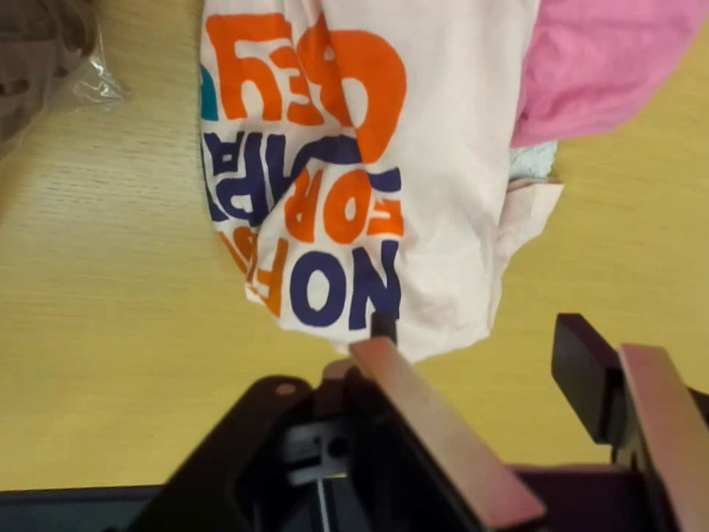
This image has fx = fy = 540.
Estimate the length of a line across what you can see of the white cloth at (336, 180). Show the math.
True size: about 19.4 cm
Edges: (206, 180), (534, 180)
Size in the image = 534 - 206 = 328 px
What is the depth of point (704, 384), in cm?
58.2
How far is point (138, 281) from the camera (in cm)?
33.6
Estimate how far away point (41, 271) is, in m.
0.316
